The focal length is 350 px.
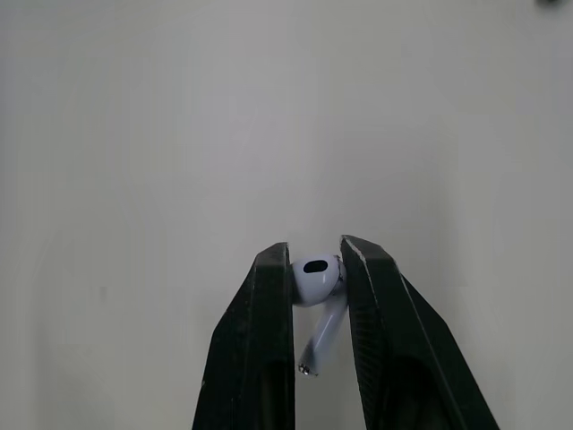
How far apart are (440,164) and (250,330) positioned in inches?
4.08

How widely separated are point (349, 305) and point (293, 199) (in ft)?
0.185

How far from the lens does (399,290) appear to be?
70mm

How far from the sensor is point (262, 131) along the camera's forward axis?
13.8 centimetres

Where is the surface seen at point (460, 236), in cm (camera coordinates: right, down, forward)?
(6.6, 0.8, 13.3)

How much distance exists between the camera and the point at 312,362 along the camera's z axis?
0.307ft

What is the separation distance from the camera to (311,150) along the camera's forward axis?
0.136 m

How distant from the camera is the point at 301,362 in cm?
9.6

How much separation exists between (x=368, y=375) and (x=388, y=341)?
1.4cm

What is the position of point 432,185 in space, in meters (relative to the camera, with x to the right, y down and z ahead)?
(0.055, -0.012, 0.134)

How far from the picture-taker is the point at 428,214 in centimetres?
13.3

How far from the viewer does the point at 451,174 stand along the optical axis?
0.134 m

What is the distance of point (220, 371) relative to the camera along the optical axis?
0.199ft

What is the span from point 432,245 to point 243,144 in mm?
83

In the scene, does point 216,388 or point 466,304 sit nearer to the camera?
point 216,388

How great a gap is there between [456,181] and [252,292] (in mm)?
100

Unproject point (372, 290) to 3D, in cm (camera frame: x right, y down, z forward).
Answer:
(1.7, 1.5, 7.0)

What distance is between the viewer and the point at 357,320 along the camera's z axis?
80mm

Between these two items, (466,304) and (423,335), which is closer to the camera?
(423,335)
